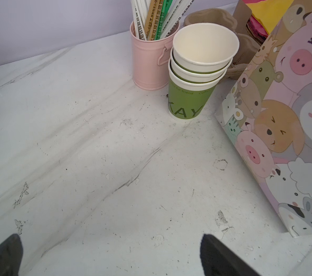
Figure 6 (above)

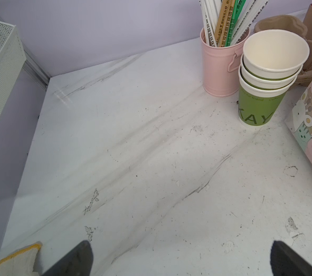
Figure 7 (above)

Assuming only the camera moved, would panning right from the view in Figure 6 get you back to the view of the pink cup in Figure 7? No
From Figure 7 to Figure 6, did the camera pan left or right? Right
